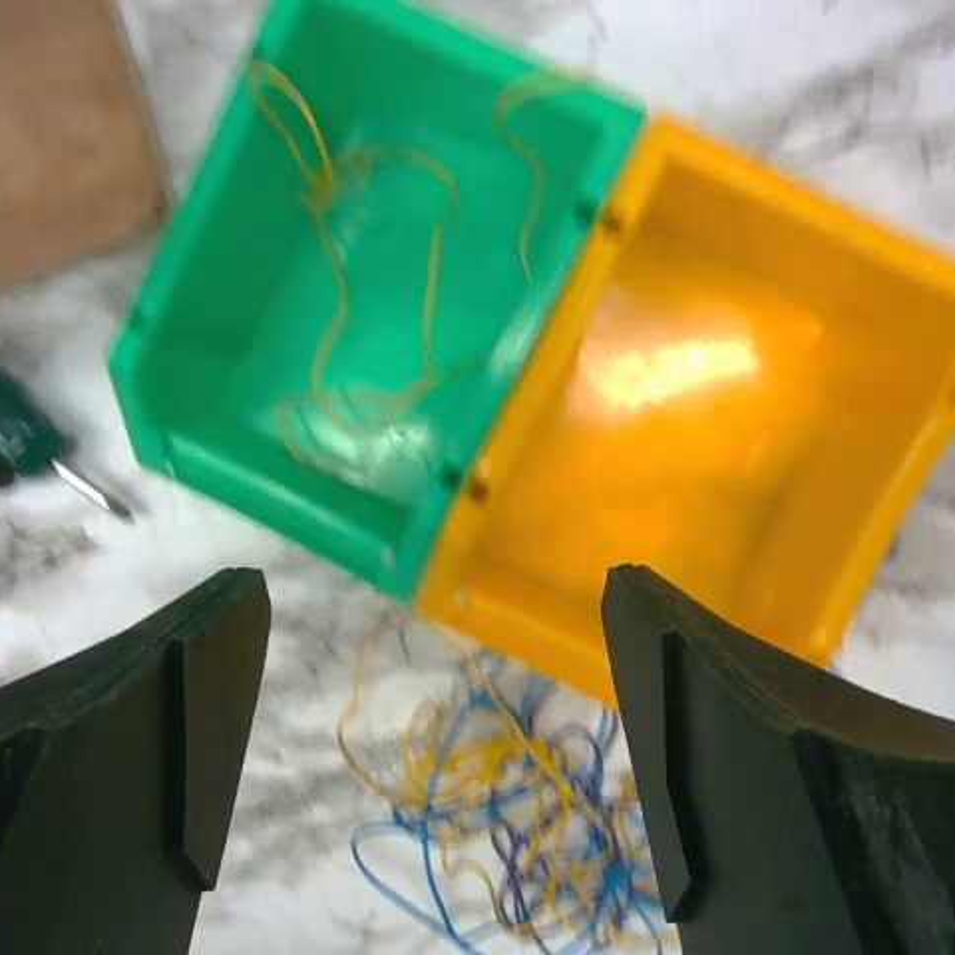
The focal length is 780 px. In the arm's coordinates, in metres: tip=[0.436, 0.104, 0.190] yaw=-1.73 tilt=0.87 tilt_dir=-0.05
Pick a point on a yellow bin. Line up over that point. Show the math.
Yellow bin: pixel (759, 367)
Going straight down, the gripper lands at: (502, 526)
Offset right in the image ≈ 0.100 m
Offset up in the image ≈ 0.062 m
Image right, in the arm's axes = (cos(yaw), sin(yaw)) = (cos(-1.73), sin(-1.73)) = (-0.159, -0.987)
Image up, in the arm's axes = (-sin(yaw), cos(yaw)) = (0.987, -0.159)
Move = offset right · image right + offset up · image up = 0.100 · (-0.159, -0.987) + 0.062 · (0.987, -0.159) = (0.045, -0.109) m
Target = tip + move = (0.436, 0.104) + (0.045, -0.109) = (0.481, -0.005) m
Length of the move = √(0.045² + (-0.109)²) = 0.118 m
Lined up to begin with (within 0.02 m)? 0.118 ≥ 0.02, so no
